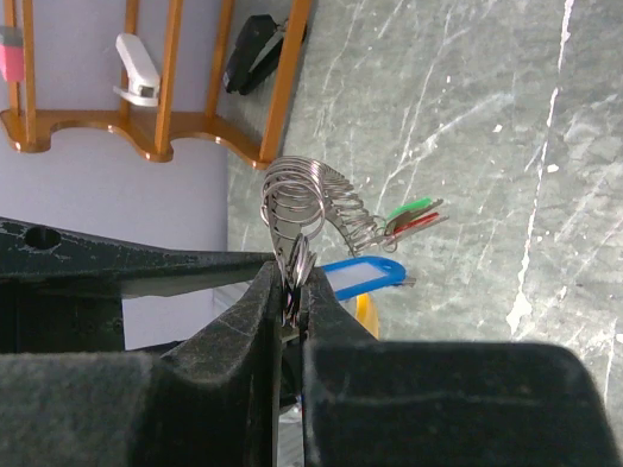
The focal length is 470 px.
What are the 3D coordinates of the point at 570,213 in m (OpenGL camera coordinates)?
(0.209, 0.016, -0.373)

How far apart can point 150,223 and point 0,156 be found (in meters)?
0.23

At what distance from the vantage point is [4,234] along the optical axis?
0.13 m

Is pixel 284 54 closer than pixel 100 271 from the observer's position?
No

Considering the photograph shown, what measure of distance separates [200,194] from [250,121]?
0.17m

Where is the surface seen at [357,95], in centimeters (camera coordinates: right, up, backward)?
(5.2, 15.8, -52.9)

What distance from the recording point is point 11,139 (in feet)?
1.73

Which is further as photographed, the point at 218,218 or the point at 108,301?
the point at 218,218

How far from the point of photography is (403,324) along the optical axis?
20.85 inches

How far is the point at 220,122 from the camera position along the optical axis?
731 mm

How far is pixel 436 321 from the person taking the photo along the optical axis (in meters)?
0.49

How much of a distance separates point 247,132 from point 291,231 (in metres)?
0.57

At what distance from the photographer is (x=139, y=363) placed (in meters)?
0.03

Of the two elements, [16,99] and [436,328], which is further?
[16,99]

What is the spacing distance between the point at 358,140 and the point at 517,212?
0.20m

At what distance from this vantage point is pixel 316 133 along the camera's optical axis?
59.2 centimetres

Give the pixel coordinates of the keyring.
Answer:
(304, 213)

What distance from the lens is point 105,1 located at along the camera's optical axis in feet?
1.98
